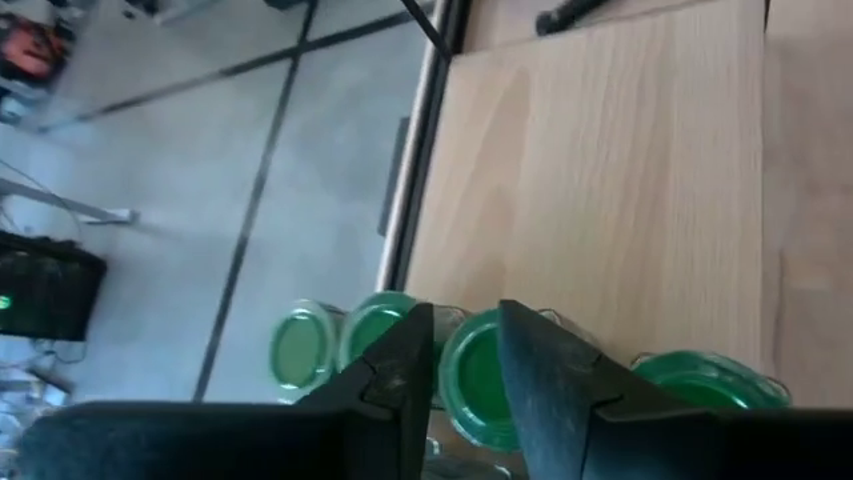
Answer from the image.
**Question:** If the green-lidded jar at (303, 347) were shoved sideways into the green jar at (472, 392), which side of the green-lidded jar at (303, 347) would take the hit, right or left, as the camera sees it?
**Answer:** Right.

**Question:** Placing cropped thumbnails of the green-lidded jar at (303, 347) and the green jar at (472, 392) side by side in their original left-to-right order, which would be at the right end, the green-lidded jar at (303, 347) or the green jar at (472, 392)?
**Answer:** The green jar.

